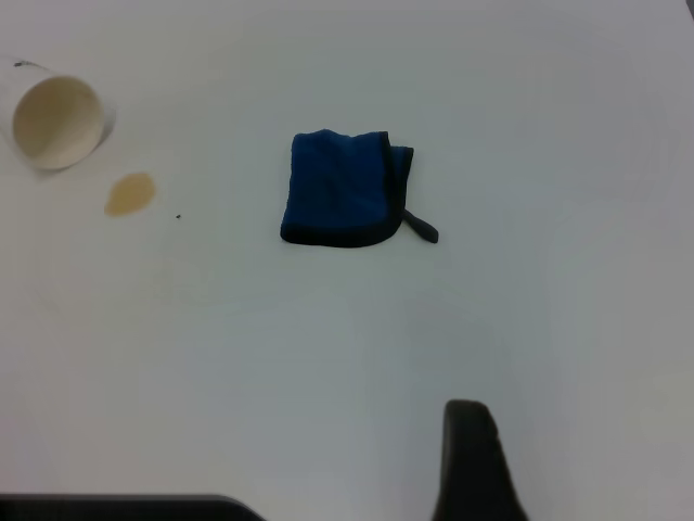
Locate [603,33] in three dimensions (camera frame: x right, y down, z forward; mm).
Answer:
(276, -245, 700)

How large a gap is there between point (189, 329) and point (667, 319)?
1.235 ft

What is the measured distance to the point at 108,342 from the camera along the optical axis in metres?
0.533

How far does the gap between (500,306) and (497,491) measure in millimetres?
448

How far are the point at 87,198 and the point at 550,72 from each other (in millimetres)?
470

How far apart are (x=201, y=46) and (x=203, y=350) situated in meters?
0.368

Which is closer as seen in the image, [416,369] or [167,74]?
[416,369]

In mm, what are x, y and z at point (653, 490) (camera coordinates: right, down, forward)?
(210, 151, 448)

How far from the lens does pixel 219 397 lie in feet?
1.645

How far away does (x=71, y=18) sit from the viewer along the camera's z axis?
761mm

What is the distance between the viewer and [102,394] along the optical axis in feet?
1.668

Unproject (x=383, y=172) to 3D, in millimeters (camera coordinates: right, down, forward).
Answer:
(38, -85, 594)

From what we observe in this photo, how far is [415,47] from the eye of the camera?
2.310 ft

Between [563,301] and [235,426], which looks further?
[563,301]

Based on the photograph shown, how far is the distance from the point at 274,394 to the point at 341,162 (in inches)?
8.80

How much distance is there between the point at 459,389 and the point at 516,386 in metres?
0.042

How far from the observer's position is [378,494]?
1.498 feet

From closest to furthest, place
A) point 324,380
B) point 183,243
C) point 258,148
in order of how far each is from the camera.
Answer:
point 324,380
point 183,243
point 258,148

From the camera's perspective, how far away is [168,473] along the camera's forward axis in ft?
1.551

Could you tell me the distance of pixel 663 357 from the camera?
0.500 meters

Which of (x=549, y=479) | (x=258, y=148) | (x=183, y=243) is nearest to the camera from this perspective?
(x=549, y=479)

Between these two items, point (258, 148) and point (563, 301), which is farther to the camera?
point (258, 148)

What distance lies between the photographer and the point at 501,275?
546mm
